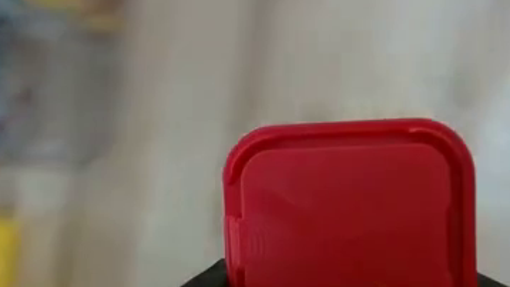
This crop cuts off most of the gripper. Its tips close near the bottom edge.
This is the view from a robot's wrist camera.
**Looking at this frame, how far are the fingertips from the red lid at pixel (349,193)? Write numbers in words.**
three centimetres

